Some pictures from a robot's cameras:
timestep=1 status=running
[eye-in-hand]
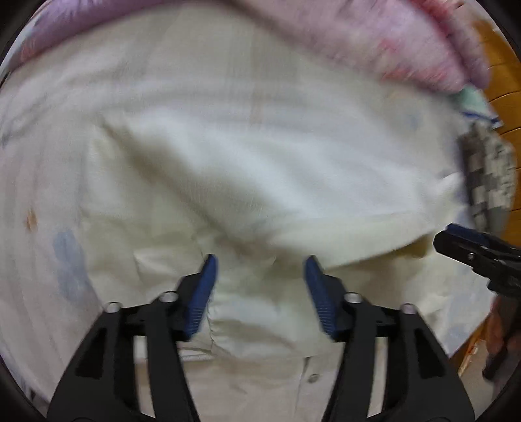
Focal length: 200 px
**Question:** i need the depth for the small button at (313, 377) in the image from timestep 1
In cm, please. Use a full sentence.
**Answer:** The z-distance from the camera to the small button at (313, 377) in the image from timestep 1 is 16.7 centimetres.

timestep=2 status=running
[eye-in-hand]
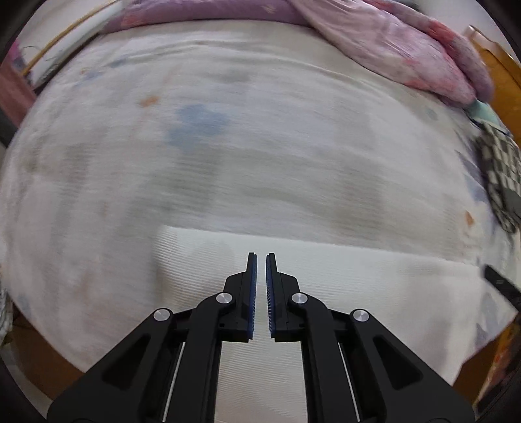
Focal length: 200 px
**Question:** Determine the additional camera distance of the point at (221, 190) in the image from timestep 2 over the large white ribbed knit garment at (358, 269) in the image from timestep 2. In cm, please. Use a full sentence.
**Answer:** The difference in camera distance, the point at (221, 190) in the image from timestep 2 minus the large white ribbed knit garment at (358, 269) in the image from timestep 2, is 3.3 centimetres.

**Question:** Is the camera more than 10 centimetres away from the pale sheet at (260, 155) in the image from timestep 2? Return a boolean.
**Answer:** true

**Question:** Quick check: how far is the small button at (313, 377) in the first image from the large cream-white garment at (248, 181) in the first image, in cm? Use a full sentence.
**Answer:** The small button at (313, 377) in the first image and the large cream-white garment at (248, 181) in the first image sit about 23.4 centimetres from each other.

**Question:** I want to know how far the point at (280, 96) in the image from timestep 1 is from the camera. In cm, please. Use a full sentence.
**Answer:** Measured from the camera, the point at (280, 96) in the image from timestep 1 is 21.3 centimetres away.

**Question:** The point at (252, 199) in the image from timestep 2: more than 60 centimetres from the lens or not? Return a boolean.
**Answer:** false

